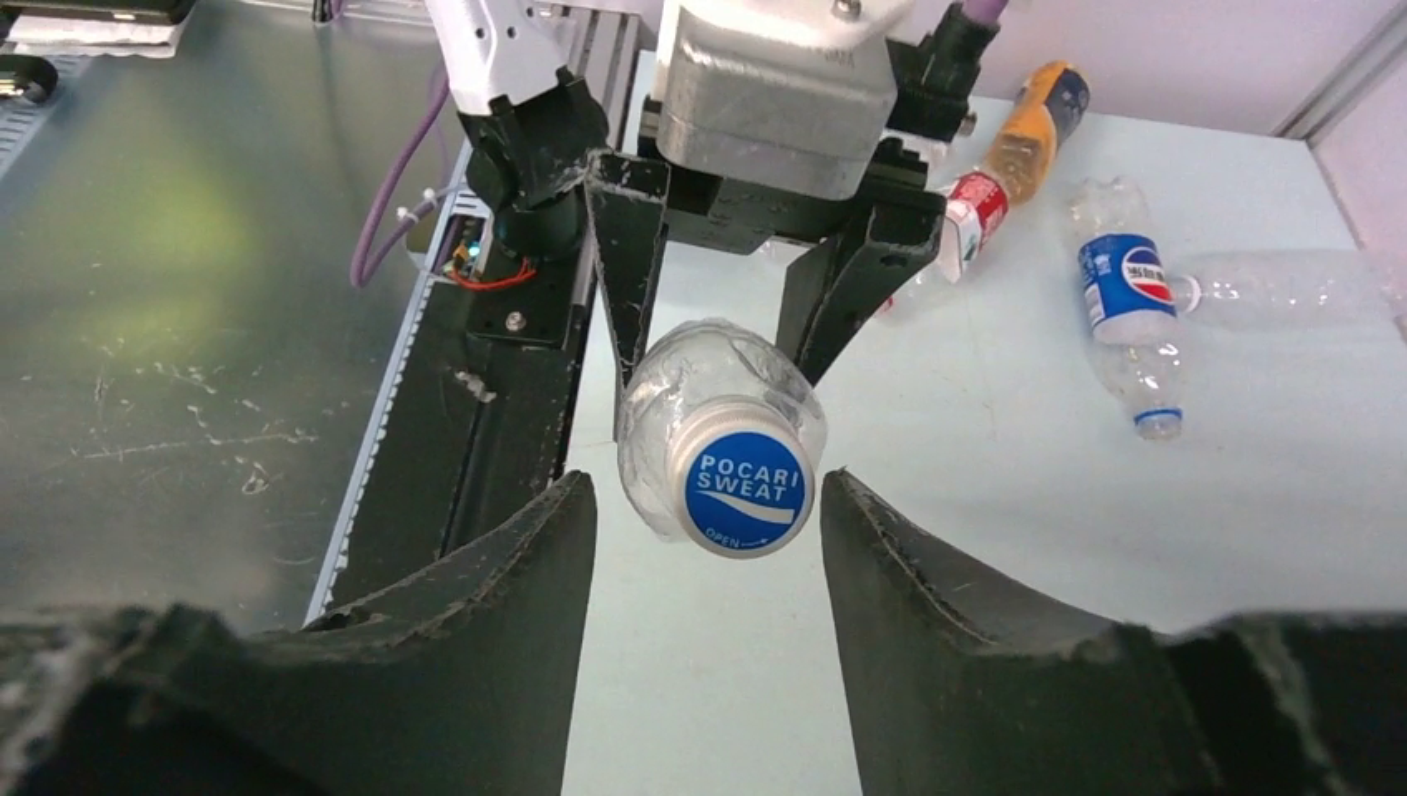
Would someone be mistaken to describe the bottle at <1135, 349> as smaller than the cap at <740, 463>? yes
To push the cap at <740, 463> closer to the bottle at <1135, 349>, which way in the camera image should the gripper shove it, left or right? right
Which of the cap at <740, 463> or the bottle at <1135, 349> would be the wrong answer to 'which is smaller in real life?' the bottle
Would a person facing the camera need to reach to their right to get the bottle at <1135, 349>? no
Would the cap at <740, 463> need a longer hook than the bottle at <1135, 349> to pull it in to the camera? no
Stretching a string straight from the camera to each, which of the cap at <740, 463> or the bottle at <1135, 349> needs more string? the bottle
